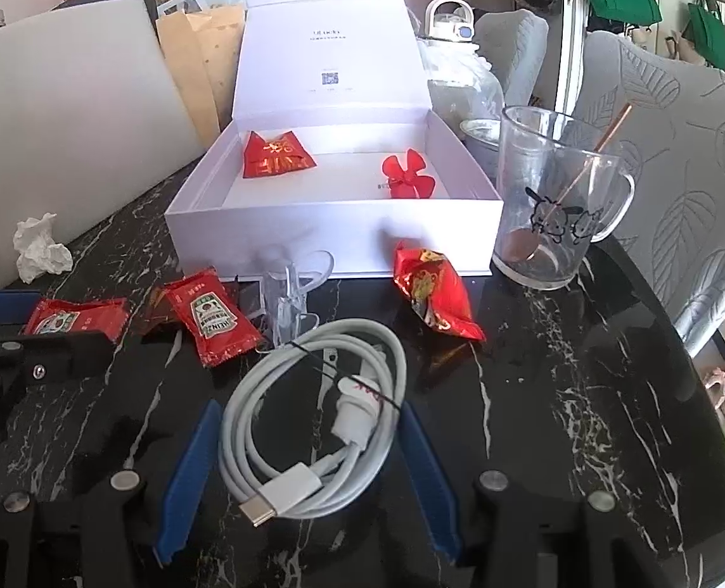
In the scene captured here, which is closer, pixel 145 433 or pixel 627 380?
pixel 145 433

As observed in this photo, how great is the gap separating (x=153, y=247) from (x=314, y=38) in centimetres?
33.1

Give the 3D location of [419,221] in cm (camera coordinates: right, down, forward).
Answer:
(3.7, -4.5, 24.1)

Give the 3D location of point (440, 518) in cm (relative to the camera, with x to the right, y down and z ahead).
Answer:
(1.8, 4.8, 7.3)

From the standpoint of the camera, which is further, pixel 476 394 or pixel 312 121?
pixel 312 121

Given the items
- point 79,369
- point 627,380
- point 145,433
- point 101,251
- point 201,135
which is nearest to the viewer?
point 79,369

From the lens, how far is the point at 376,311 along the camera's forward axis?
0.245 metres

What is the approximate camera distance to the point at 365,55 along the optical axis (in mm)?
408

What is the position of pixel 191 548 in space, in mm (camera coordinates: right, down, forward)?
(-71, 113, 132)

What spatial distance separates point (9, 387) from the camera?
71mm

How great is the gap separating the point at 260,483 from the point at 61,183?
365 millimetres

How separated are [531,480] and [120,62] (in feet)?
1.710

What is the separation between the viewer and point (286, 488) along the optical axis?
0.311ft

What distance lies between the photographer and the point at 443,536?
69 millimetres

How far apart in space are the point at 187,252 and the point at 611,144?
1.002ft

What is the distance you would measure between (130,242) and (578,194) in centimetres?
35.7

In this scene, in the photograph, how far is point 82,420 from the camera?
17.4 centimetres

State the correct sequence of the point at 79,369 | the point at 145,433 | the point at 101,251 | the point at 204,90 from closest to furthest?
1. the point at 79,369
2. the point at 145,433
3. the point at 101,251
4. the point at 204,90

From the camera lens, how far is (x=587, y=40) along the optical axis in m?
0.459

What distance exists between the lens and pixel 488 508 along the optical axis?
0.225 feet

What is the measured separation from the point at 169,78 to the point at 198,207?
251mm

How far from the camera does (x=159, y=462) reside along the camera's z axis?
7.4 cm

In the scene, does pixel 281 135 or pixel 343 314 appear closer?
pixel 343 314
